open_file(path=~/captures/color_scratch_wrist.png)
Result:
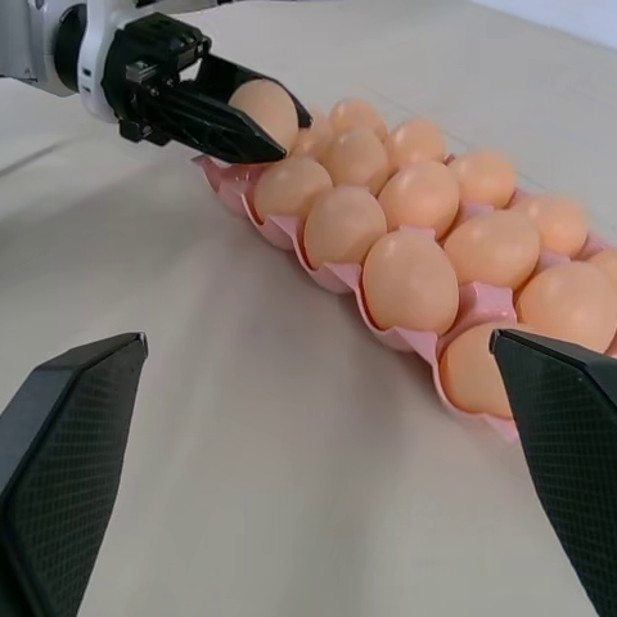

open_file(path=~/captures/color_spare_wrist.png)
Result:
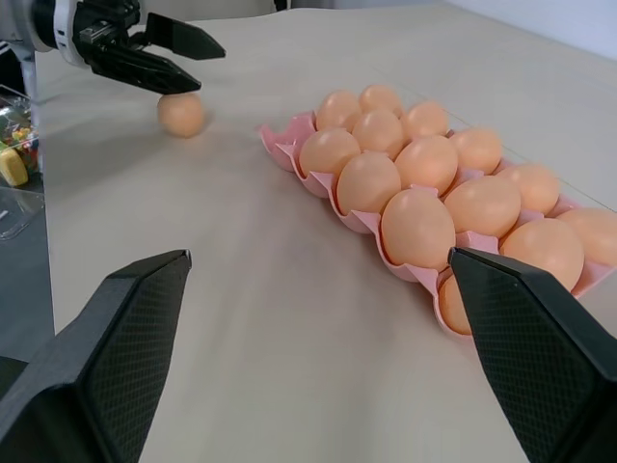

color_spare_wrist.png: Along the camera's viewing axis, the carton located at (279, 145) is 291mm out.
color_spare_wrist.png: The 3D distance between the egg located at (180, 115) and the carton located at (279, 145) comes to 101mm.
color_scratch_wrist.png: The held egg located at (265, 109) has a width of 37mm.
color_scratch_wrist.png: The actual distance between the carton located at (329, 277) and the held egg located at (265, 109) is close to 96mm.
